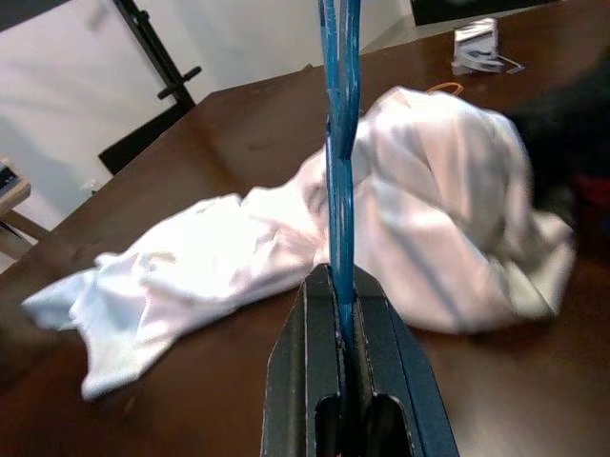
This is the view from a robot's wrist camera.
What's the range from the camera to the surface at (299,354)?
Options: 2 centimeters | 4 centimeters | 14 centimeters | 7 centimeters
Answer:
7 centimeters
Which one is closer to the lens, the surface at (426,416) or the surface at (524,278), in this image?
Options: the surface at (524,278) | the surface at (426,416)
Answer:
the surface at (426,416)
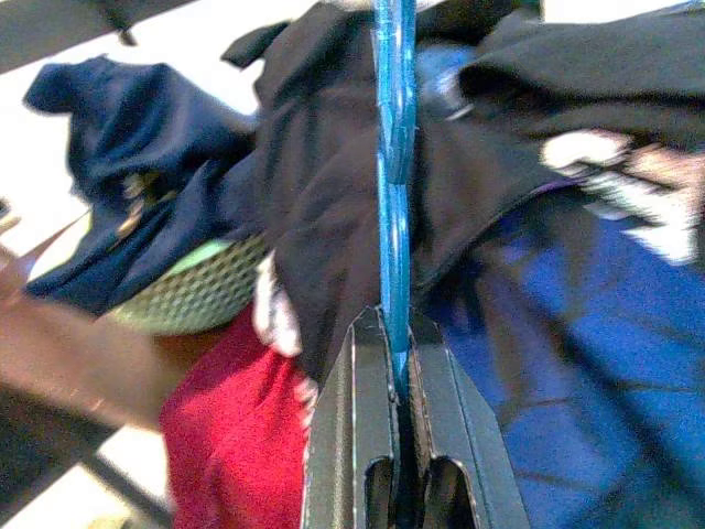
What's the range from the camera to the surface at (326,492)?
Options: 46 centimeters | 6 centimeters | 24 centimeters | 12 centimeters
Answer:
6 centimeters
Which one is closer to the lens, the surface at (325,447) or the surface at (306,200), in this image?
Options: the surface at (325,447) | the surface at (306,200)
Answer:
the surface at (325,447)
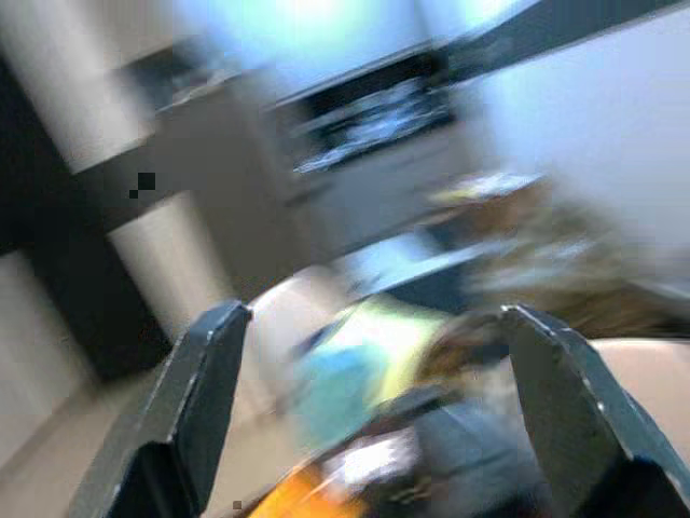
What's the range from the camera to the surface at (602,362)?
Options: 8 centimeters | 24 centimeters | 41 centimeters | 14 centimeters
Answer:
8 centimeters
